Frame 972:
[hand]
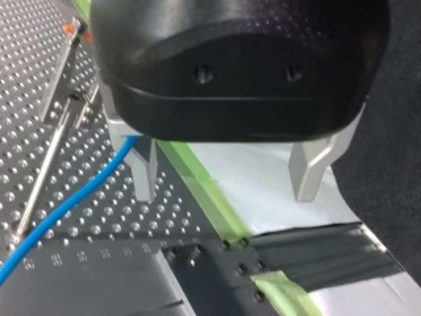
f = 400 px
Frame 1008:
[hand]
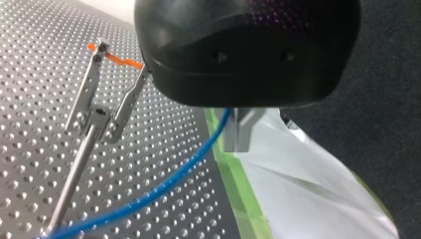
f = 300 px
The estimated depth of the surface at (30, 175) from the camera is 273 mm.
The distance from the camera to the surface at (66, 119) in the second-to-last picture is 238 mm.
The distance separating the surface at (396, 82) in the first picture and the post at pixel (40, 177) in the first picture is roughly 615 mm.
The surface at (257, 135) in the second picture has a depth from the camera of 634 mm.
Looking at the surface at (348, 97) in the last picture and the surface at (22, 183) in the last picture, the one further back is the surface at (348, 97) in the last picture.
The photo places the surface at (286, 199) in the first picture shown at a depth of 564 mm.
